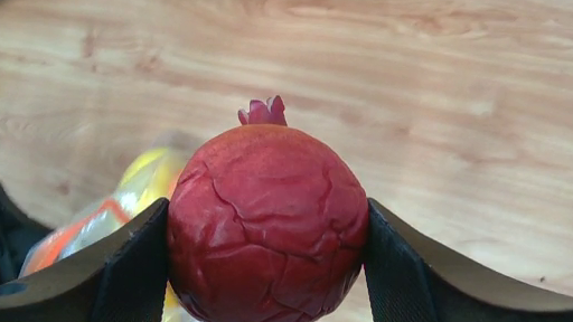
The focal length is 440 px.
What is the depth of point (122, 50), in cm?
48.7
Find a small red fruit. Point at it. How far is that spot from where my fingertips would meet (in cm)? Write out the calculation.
Where the fingertips would meet: pixel (268, 208), depth ≈ 14.9 cm
Small red fruit: pixel (268, 228), depth ≈ 11.3 cm
Ahead = object depth − fingertip depth = 11.3 − 14.9 = -3.6 cm
Right of the fingertips ≈ 0.0 cm
Down from the fingertips ≈ 0.0 cm
Distance = √(ahead² + right² + down²) = √((-3.6)² + 0.0² + 0.0²) = 3.6 cm
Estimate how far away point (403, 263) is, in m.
0.099
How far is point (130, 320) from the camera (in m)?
0.098
